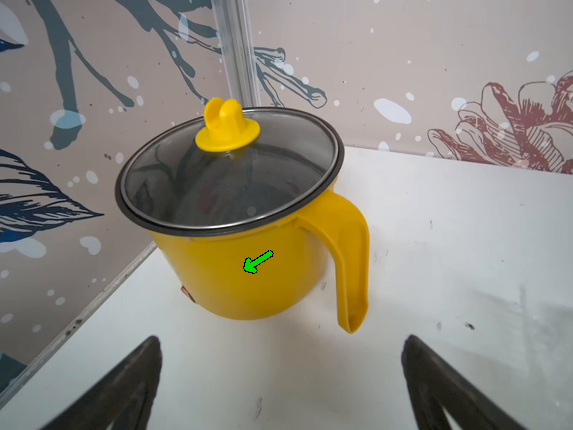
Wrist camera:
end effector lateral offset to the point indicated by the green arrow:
Left 2.1cm
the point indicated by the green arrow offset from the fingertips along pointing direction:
6.1cm
